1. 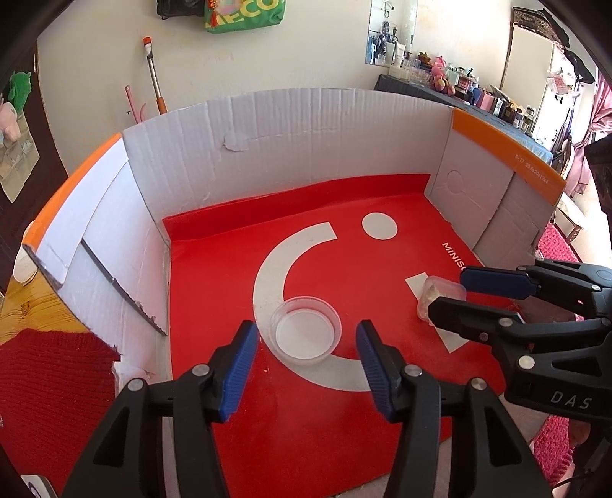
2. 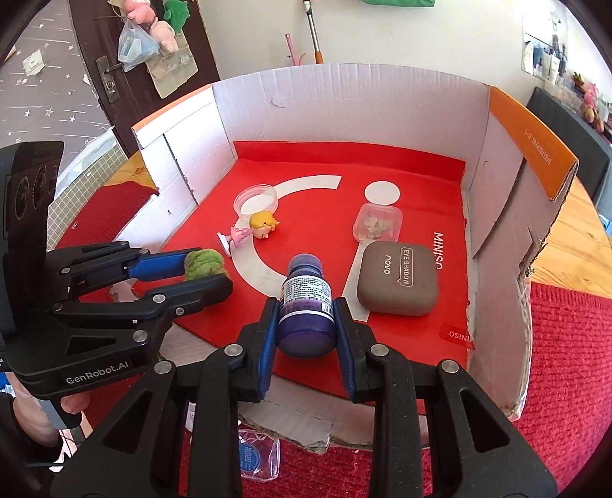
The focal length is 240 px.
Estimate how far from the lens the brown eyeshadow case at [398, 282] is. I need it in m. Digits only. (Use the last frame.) 0.124
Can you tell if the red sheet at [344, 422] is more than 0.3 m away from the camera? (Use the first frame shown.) No
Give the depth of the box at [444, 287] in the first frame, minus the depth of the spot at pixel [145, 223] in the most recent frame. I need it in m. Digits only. -0.040
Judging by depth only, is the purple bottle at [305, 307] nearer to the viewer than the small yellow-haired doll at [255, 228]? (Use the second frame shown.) Yes
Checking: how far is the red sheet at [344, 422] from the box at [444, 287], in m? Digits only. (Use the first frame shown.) 0.106
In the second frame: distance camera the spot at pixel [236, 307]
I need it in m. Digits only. 0.152
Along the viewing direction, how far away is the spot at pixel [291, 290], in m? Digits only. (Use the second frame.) 0.114
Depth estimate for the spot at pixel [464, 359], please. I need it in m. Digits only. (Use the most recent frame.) 0.097
